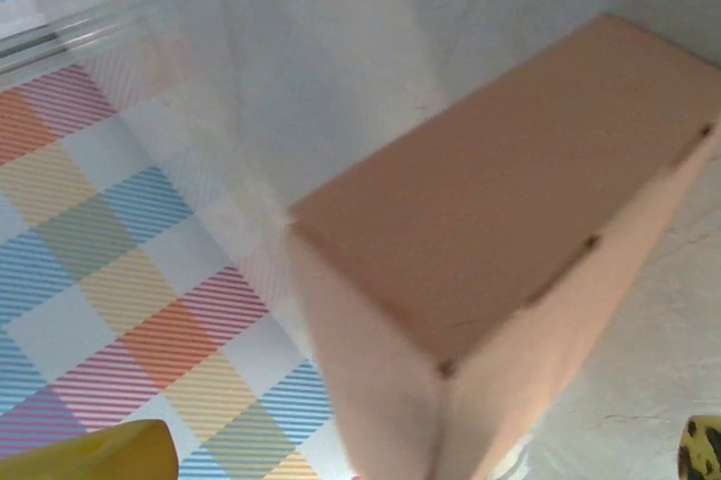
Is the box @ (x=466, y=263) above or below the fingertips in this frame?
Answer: above
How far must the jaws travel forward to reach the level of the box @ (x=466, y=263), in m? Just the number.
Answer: 0.008
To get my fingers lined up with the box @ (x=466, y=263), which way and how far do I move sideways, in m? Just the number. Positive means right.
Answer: +0.007
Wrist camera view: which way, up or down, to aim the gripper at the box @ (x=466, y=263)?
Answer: up
